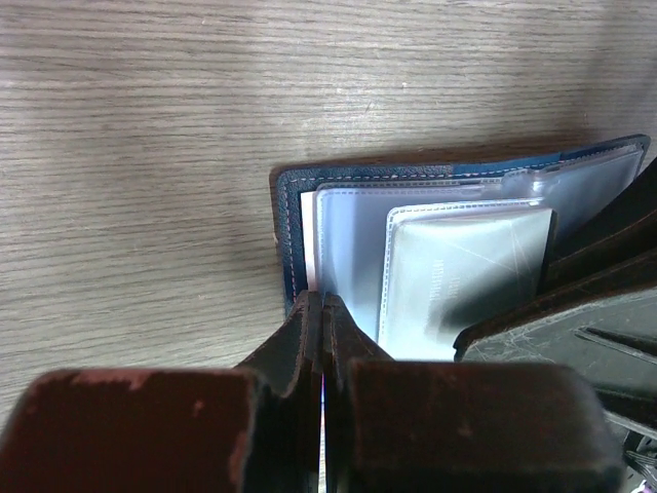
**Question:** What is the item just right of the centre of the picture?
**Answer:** It is a dark blue stitched holder, like a wallet or document cover, with clear plastic pockets.

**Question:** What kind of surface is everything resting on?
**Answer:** It looks like a greyish-brown surface with a wood grain pattern.

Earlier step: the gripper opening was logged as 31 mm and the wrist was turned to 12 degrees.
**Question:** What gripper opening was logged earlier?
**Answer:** The gripper opening was logged as 31 mm.

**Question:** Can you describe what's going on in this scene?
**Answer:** A dark blue stitched holder with clear plastic pockets lies open on a wood-grain surface. Dark gripper parts reach in from the bottom and right edges, covering part of it.

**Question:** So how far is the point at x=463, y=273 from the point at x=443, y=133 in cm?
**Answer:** 5 cm

